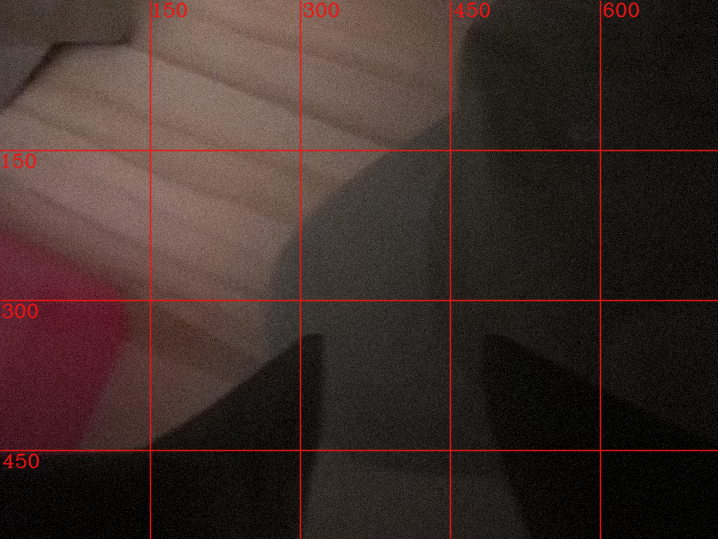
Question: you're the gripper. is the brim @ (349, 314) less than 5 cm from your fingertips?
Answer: no

